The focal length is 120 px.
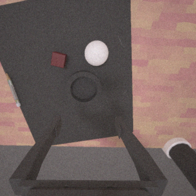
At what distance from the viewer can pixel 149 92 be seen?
393 mm

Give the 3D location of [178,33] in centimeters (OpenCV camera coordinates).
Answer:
(20.5, -16.8, 33.4)

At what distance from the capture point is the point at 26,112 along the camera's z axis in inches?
14.77

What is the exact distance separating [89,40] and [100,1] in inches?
3.37

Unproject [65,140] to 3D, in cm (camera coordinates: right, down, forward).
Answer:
(-11.9, 15.2, 43.3)

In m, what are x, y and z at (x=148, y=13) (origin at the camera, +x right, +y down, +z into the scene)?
(0.120, -0.207, 0.308)

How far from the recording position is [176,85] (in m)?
0.39

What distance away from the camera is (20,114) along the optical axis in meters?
0.38

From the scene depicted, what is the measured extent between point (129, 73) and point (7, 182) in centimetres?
203.2

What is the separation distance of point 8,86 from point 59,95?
0.495ft

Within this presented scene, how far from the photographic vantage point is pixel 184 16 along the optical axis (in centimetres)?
32.0

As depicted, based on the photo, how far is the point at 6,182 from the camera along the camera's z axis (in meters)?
1.47

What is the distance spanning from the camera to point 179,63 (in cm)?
36.8

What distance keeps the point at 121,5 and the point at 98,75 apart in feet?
0.57

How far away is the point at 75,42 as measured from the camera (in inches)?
12.27

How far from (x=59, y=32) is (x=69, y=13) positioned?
0.05 metres

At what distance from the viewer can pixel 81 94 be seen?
1.214 ft
